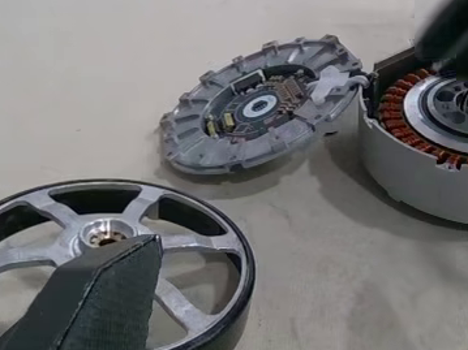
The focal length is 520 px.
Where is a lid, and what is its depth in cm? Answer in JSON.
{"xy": [253, 111], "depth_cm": 21.3}
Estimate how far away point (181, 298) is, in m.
0.13
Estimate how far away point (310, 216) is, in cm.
18.3
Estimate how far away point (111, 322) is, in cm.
7.7
